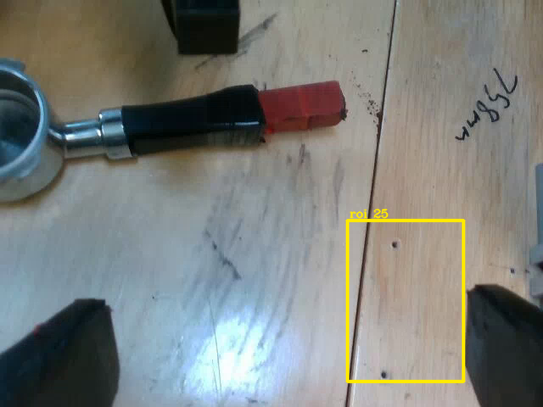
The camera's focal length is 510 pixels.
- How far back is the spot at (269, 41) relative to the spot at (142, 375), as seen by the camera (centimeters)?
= 7.9
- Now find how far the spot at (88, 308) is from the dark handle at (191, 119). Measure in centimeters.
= 17.4
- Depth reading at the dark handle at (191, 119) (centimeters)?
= 26.7
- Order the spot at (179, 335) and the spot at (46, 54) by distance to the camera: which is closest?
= spot at (179, 335)
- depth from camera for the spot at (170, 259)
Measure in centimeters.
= 26.3
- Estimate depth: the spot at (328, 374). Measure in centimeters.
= 25.6
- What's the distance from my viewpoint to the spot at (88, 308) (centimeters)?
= 10.8
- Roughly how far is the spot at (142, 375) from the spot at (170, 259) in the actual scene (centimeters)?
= 5.7
